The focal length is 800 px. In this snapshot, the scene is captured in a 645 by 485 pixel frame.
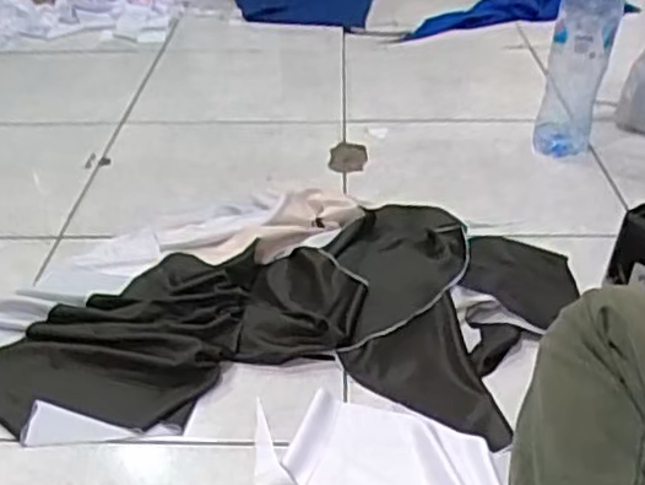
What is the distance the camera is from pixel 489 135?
1.376 m

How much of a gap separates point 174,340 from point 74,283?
220 millimetres

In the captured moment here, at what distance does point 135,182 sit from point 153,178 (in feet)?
0.104

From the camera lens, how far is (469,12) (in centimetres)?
191.7

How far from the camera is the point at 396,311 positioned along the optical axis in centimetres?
85.9

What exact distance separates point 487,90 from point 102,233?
77.9 cm

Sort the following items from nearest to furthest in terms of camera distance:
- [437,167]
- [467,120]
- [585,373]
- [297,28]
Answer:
1. [585,373]
2. [437,167]
3. [467,120]
4. [297,28]

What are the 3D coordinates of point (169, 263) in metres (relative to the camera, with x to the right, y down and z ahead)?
(-0.197, 0.028, 1.020)

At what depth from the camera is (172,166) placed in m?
1.297

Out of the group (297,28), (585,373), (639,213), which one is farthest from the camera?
(297,28)

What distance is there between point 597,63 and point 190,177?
0.636 meters

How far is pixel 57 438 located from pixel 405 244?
444 mm

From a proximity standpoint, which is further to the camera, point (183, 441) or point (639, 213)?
point (639, 213)

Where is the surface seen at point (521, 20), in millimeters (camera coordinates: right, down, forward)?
(420, -465, 1779)

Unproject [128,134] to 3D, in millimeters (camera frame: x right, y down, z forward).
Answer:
(-332, -181, 1373)

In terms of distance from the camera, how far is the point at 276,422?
0.783 m

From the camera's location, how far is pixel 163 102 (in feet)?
4.834

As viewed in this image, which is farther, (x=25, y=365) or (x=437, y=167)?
(x=437, y=167)

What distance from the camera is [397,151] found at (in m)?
1.306

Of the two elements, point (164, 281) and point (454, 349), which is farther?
point (164, 281)

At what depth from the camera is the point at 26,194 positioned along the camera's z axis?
118.7 centimetres

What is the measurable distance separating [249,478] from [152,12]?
1533mm

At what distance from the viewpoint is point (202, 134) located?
139.5 centimetres
